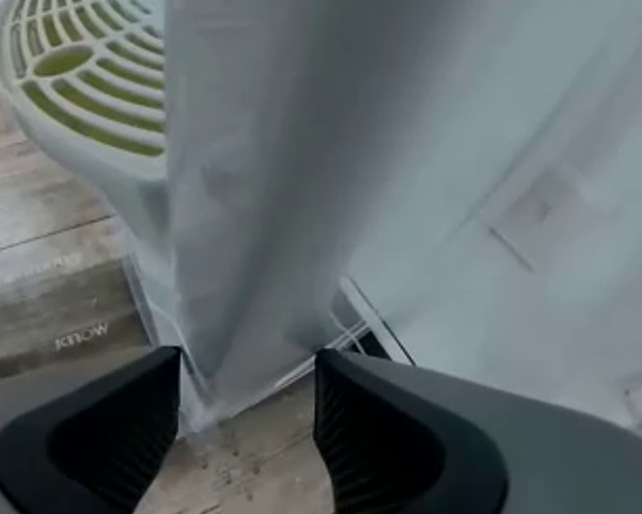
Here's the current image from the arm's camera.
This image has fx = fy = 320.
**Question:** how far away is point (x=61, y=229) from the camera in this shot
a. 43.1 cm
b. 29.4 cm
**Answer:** a.

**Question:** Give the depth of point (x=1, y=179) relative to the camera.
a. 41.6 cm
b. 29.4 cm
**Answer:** a.

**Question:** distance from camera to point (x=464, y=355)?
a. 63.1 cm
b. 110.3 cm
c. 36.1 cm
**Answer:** c.

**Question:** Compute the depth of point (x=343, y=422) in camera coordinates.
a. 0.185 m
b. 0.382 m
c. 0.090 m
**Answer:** c.

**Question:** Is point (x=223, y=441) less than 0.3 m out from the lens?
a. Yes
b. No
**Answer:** b.

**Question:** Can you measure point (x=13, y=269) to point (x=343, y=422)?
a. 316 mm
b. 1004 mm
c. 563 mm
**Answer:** c.

